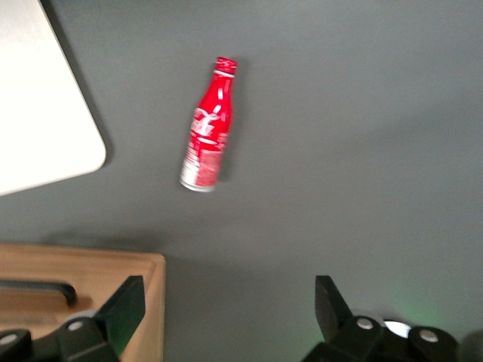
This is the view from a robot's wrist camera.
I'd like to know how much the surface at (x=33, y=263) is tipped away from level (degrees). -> 89
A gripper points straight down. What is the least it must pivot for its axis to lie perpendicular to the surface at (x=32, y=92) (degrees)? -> 1
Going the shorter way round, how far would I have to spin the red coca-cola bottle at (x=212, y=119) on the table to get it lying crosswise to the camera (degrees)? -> 74
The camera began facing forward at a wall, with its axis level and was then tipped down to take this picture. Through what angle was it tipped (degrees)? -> 68
